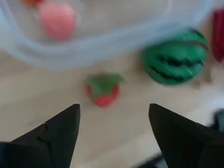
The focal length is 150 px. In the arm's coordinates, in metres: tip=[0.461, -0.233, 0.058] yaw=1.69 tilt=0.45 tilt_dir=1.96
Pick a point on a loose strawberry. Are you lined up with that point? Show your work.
Loose strawberry: at (103, 90)
Where the gripper would land: (98, 99)
Offset right in the picture: about 0.004 m
Offset up in the picture: about 0.009 m
Picture right, in the arm's axes = (cos(yaw), sin(yaw)) = (cos(1.69), sin(1.69)) = (-0.119, 0.993)
Picture up, in the arm's axes = (-sin(yaw), cos(yaw)) = (-0.993, -0.119)
Move = offset right * picture right + offset up * picture up = 0.004 * (-0.119, 0.993) + 0.009 * (-0.993, -0.119) = (-0.009, 0.003) m
New position = tip + move = (0.461, -0.233) + (-0.009, 0.003) = (0.452, -0.230) m
Length of the move = sqrt((-0.009)^2 + 0.003^2) = 0.009 m
Lined up (within 0.02 m)? 0.009 < 0.02, so yes
